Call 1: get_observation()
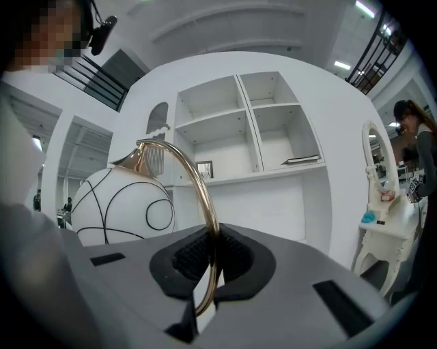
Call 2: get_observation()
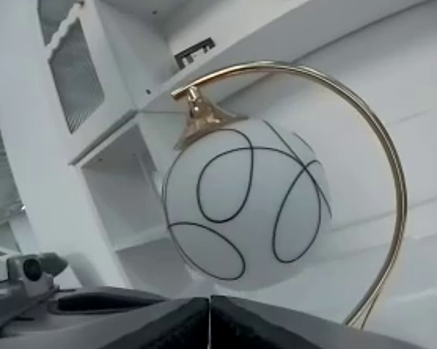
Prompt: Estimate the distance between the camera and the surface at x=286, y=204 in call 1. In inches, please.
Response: 21.6 inches.

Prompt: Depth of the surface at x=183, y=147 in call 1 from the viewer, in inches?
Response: 23.7 inches.

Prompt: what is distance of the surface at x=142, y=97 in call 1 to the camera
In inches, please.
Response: 48.5 inches.

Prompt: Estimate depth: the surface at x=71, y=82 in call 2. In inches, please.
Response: 21.0 inches.

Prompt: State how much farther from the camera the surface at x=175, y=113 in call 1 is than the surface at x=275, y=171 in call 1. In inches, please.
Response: 6.9 inches.

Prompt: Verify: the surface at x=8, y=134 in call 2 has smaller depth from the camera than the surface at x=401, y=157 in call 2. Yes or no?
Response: No.

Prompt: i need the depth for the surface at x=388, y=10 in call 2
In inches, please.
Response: 15.0 inches.

